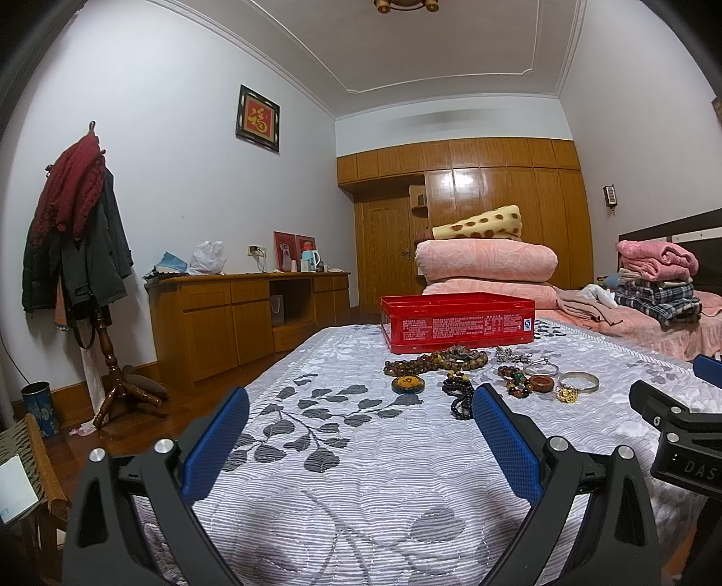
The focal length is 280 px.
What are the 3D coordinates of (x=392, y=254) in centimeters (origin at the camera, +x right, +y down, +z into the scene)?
(48.1, -80.0, 418.1)

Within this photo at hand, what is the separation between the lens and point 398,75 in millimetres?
2683

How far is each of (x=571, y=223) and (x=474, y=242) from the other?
2.881 m

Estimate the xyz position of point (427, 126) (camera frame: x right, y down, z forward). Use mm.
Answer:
(953, -2600, 3302)

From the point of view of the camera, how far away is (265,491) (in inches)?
4.68

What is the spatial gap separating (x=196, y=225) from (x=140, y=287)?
0.679 m

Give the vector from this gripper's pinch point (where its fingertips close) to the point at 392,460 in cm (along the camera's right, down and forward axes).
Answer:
(1.9, 5.8, 1.9)

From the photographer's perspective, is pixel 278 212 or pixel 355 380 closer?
pixel 355 380

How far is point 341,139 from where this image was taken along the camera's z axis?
12.432ft

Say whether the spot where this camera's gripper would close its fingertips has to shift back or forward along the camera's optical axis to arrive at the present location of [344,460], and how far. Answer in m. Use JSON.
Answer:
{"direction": "forward", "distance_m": 0.020}

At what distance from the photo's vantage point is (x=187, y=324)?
133.2cm

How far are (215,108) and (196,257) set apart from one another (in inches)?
59.12

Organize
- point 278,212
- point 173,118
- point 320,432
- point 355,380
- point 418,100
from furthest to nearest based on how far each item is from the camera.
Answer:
point 418,100 > point 278,212 > point 173,118 > point 355,380 > point 320,432

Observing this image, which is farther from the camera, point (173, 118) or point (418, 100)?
point (418, 100)

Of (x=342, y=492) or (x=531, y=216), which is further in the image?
(x=531, y=216)

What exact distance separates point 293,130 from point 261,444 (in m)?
3.572

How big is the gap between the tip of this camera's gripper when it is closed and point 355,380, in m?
0.170

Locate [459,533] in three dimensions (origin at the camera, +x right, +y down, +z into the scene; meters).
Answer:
(0.043, 0.098, 0.085)

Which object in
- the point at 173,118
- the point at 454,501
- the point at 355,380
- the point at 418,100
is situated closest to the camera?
the point at 454,501

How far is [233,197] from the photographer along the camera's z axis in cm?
213.0

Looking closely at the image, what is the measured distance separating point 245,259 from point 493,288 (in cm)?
205.3

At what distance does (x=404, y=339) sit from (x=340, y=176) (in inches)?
158.89

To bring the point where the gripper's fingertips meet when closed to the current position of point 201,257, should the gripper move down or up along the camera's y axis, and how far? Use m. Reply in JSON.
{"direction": "up", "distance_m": 0.353}

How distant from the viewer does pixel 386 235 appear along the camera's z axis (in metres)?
4.197

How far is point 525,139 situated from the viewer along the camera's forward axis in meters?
2.795

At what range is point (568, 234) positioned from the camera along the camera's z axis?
276.2 cm

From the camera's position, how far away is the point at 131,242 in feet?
4.254
